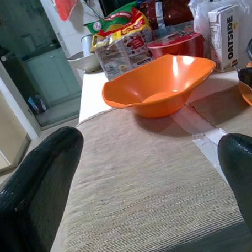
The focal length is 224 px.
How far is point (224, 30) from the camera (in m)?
0.420
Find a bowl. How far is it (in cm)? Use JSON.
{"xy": [158, 86], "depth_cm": 45.8}
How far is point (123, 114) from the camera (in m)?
0.442
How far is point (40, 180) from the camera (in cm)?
6.5
